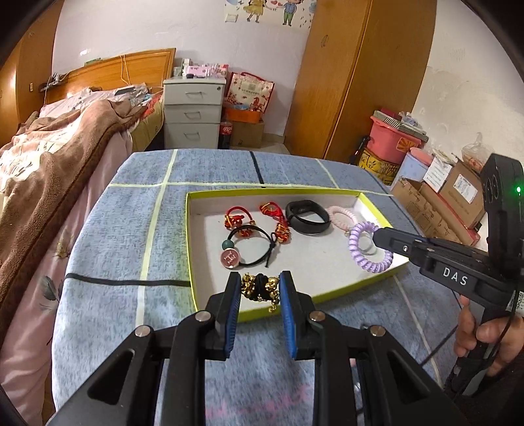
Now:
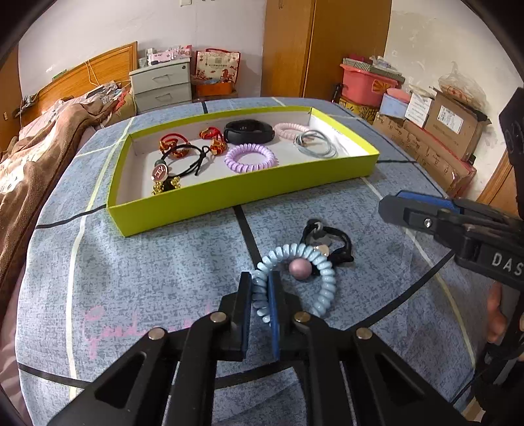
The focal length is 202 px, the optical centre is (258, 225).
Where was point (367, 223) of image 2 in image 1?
[393, 321]
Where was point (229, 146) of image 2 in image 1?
[291, 231]
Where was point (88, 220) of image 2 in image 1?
[149, 294]
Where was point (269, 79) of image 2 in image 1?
[298, 116]
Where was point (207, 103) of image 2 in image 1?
[256, 156]
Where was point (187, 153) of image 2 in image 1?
[252, 233]
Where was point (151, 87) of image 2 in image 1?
[182, 102]
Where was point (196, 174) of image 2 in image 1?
[266, 265]
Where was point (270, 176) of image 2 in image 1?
[339, 291]
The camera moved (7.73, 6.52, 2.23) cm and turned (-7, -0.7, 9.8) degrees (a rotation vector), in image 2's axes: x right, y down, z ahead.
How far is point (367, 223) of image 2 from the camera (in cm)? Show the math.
Same point in image 1: (393, 321)
Lens distortion: too large to triangulate
Depth: about 16.6 cm
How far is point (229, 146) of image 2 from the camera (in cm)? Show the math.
Same point in image 1: (291, 231)
Lens distortion: too large to triangulate
Depth: about 23.0 cm
